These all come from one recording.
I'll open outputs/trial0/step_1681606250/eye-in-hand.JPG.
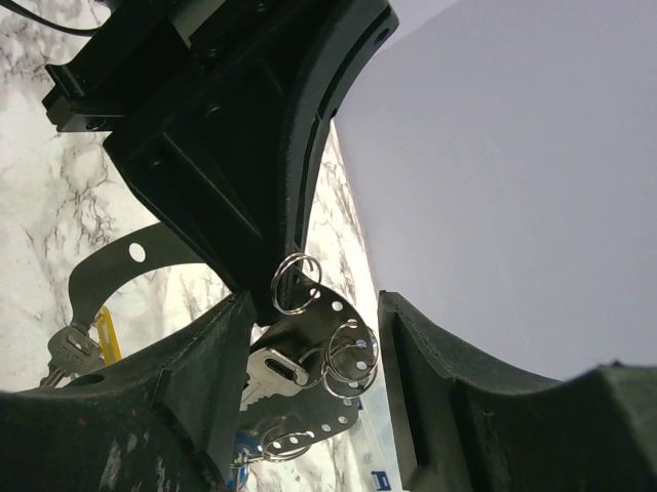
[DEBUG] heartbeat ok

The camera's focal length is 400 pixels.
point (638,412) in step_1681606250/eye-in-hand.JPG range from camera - 30 millimeters.
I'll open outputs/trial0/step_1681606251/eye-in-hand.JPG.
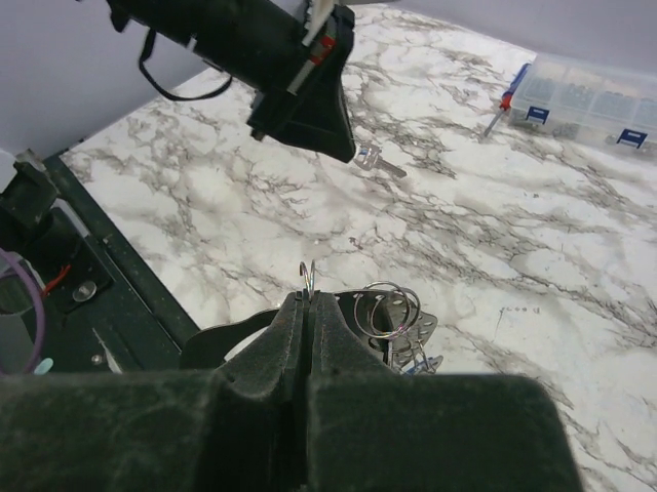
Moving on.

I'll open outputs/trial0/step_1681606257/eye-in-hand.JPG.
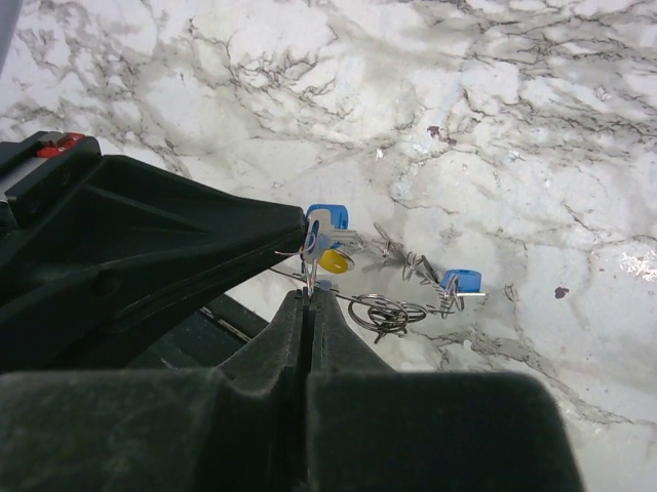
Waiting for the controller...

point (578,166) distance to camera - 282 millimeters.
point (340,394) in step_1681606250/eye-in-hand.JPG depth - 158 millimeters.
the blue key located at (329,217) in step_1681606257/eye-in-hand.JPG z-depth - 187 millimeters.
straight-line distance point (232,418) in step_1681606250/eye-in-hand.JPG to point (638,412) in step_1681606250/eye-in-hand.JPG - 102 millimeters.
